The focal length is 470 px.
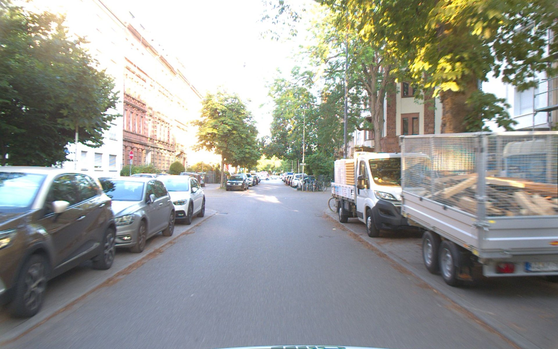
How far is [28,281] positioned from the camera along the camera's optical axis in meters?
4.92

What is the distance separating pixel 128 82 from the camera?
47.8m

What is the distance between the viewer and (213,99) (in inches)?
1905

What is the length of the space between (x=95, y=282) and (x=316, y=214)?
13285 mm

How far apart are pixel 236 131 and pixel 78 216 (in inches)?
1604

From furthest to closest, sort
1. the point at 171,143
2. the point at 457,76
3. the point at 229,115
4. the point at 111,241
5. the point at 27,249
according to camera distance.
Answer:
the point at 171,143 > the point at 229,115 > the point at 457,76 > the point at 111,241 > the point at 27,249

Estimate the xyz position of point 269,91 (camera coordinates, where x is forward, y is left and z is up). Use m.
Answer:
(38.88, 1.13, 6.35)

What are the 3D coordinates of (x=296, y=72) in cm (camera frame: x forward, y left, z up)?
(3996, -106, 800)

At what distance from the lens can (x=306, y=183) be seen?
47.7m

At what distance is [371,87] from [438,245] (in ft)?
118

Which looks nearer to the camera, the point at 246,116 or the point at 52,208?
the point at 52,208

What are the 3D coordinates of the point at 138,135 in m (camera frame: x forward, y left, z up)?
(51.10, 15.81, 3.78)

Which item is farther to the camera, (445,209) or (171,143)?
(171,143)

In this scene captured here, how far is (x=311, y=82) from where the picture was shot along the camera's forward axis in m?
41.7

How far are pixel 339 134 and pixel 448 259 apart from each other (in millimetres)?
38292

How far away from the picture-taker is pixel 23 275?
4.79m

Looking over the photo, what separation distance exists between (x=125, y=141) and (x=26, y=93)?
34650 millimetres

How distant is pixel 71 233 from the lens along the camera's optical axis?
609cm

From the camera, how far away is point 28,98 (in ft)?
41.2

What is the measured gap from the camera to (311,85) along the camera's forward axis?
41736mm

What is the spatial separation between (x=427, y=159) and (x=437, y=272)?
1.73 m

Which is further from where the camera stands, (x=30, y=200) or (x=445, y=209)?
(x=445, y=209)

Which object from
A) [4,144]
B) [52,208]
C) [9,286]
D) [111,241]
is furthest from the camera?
[4,144]
